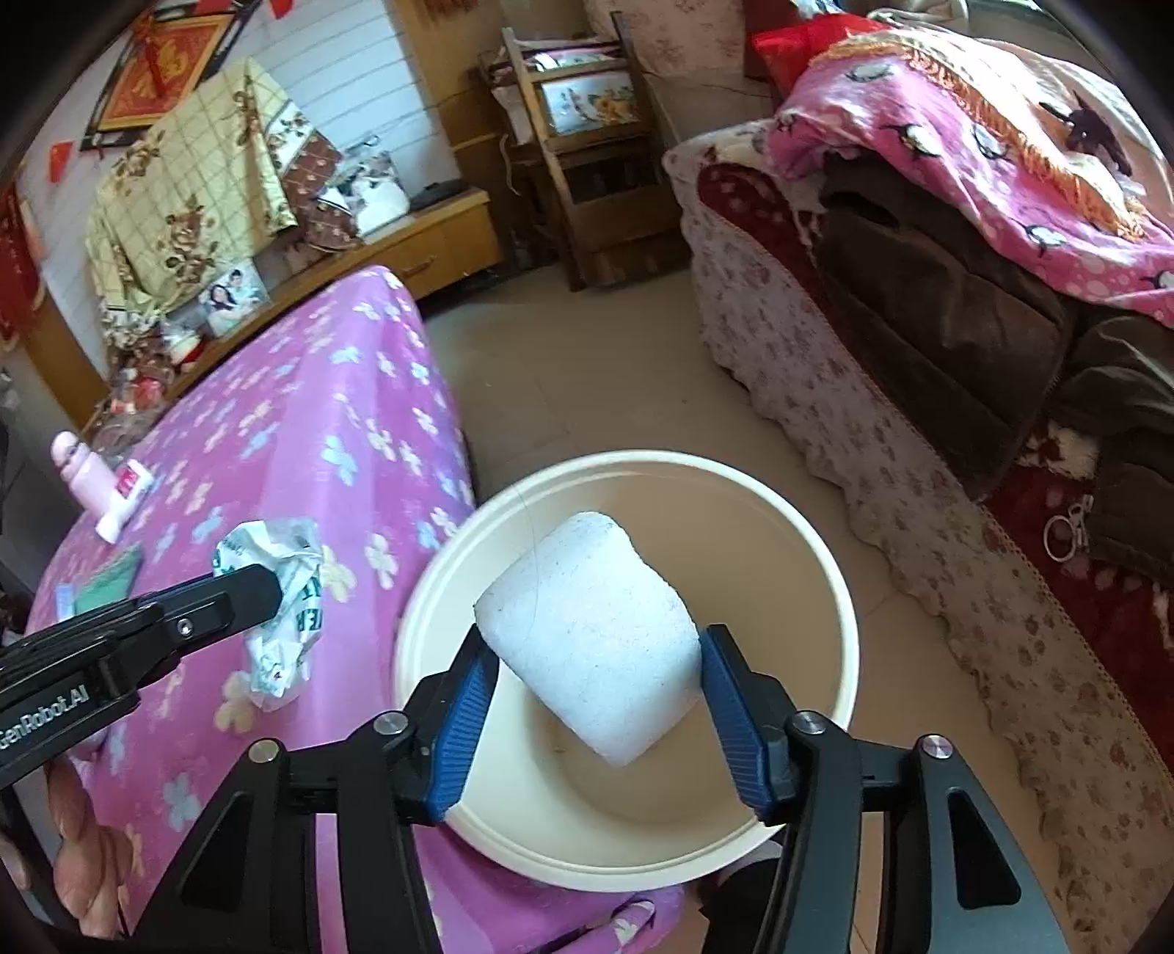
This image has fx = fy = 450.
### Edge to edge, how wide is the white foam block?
42 millimetres

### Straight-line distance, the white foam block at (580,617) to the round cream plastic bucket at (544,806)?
212 millimetres

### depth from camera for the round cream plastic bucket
244 millimetres

